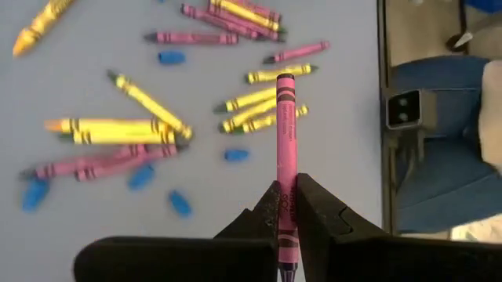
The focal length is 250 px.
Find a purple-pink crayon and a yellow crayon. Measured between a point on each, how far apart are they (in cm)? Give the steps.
Purple-pink crayon: pixel (223, 38), depth ≈ 25.6 cm
Yellow crayon: pixel (32, 34), depth ≈ 20.0 cm
Offset in the image plane ≈ 14.7 cm
Depth offset = 25.6 - 20.0 = 5.6 cm
Total distance = √(offset in the image plane² + depth offset²) = √(14.7² + 5.6²) = 15.7 cm
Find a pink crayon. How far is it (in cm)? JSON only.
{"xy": [306, 50], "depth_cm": 28.9}
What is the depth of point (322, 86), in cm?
29.7
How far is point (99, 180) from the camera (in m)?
0.21
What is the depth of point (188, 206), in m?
0.22
